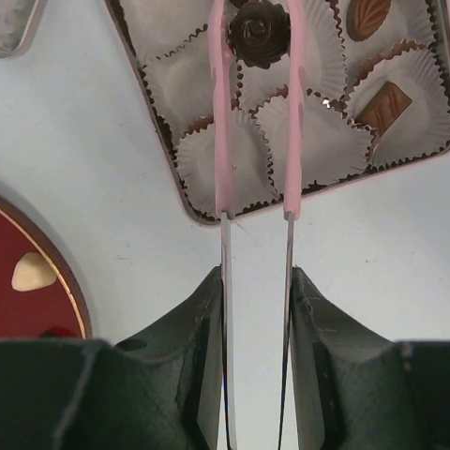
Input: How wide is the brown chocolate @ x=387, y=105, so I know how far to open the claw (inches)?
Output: 0.8 inches.
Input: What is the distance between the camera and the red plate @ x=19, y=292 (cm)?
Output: 30.8 centimetres.
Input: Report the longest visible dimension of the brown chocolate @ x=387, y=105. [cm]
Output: 3.0 centimetres.
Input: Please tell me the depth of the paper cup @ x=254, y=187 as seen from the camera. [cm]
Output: 26.4 centimetres.
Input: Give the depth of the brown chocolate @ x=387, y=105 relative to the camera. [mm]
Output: 242 millimetres.
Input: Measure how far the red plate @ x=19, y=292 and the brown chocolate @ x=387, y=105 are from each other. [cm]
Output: 32.7 centimetres.
